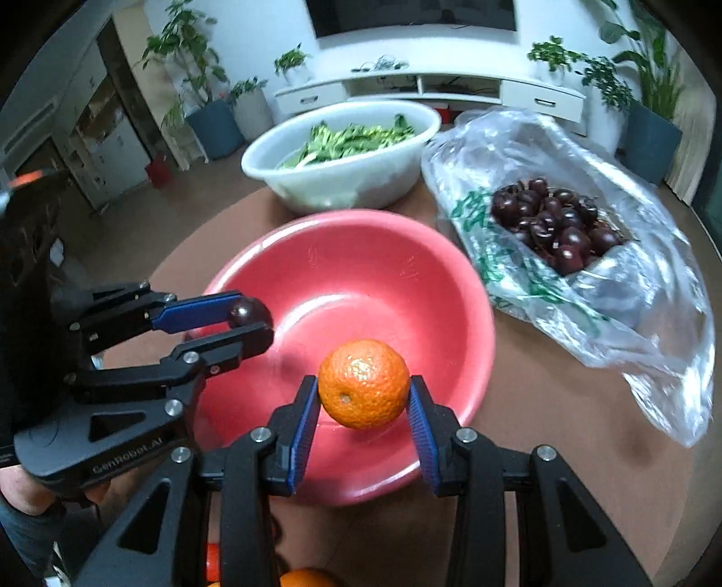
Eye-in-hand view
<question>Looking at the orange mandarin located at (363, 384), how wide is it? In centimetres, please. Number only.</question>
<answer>3.7</answer>
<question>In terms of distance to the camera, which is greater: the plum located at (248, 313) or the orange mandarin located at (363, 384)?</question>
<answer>plum</answer>
